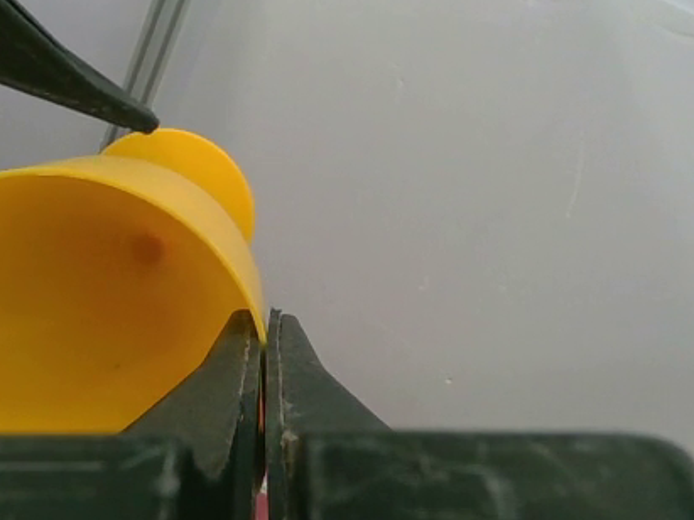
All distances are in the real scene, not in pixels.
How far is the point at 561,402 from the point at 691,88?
26.0 centimetres

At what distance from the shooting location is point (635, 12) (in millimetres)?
517

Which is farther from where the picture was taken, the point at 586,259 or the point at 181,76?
the point at 181,76

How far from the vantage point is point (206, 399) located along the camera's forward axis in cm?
9.2

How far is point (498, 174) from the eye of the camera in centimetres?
57.8

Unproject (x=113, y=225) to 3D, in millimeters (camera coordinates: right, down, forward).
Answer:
(-60, -9, 166)

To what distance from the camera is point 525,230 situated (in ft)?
1.872

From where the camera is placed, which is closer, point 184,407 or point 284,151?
point 184,407

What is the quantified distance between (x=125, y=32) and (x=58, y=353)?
658 millimetres

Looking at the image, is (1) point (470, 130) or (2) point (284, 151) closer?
(1) point (470, 130)

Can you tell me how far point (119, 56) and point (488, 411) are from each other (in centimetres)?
55.0

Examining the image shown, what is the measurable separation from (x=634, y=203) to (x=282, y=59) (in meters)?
0.359

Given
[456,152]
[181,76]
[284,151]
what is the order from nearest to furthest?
[456,152] → [284,151] → [181,76]

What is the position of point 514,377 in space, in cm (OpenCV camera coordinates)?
(14.1, 10.0, 58.7)

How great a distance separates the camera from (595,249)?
0.545 metres

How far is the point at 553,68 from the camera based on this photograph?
1.800 ft

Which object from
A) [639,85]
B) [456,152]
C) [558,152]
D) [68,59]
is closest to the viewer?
[68,59]

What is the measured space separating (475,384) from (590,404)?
0.311 ft

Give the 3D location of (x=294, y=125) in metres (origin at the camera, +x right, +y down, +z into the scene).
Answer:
(-0.055, -0.138, 0.679)

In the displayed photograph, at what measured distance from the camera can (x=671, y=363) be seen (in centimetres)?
52.5

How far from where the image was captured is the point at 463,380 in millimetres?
611

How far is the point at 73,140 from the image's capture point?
756 millimetres

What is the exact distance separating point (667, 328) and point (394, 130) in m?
0.278
